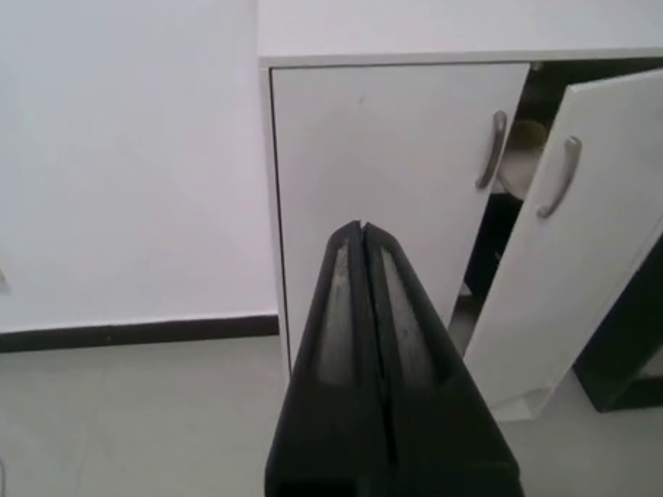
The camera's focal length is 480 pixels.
Q1. For the log: distance between the spot at column 35, row 356 and the spot at column 618, row 268?
a) 59 cm
b) 110 cm
A1. b

Q2. how far away is the spot at column 583, row 370 from the spot at column 117, row 35
a) 103 cm
b) 47 cm
c) 223 cm
A2. a

Q3. What distance separates the spot at column 583, row 370 from the camera?
a) 182 cm
b) 99 cm
A3. b

Q4. The spot at column 35, row 356 or the spot at column 72, row 26, farther from camera?
a) the spot at column 35, row 356
b) the spot at column 72, row 26
A4. a

Q5. is the spot at column 618, row 268 more distant from the lens than the spot at column 440, row 28
a) Yes
b) No
A5. a

